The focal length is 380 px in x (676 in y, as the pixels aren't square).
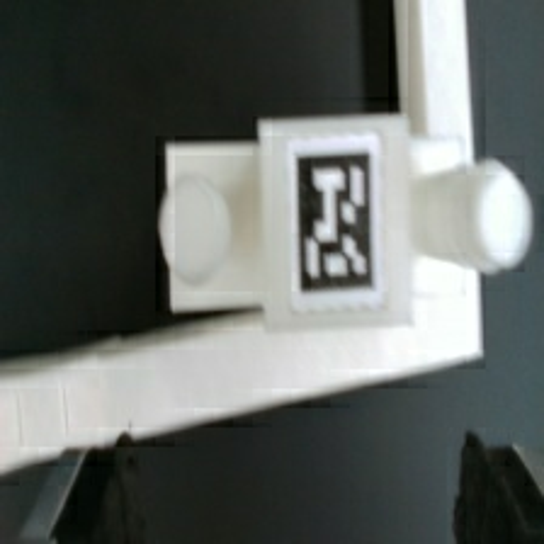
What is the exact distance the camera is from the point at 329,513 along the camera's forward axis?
20.5 cm

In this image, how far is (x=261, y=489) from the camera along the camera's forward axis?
0.666 ft

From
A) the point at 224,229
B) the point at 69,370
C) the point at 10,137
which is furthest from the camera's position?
the point at 10,137

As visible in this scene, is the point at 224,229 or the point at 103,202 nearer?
the point at 224,229

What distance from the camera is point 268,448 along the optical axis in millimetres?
203

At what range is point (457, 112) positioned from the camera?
0.172 metres

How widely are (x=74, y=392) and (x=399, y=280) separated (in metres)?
0.139

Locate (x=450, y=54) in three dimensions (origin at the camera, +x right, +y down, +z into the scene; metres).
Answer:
(0.077, -0.053, 0.170)

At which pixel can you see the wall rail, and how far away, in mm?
[244, 370], 170 mm

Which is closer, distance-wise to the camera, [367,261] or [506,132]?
[367,261]

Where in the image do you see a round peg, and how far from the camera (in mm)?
(200,227), 87 mm

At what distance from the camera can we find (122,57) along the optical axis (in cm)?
19.4

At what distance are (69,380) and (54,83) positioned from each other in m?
0.086

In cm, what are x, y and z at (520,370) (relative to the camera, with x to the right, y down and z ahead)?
(13.3, 3.1, 20.8)

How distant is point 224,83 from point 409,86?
0.090 metres

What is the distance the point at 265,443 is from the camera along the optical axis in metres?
0.203

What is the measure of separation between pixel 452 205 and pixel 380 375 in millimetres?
83

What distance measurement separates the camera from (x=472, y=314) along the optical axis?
175 mm

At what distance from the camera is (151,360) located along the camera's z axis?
0.168 m
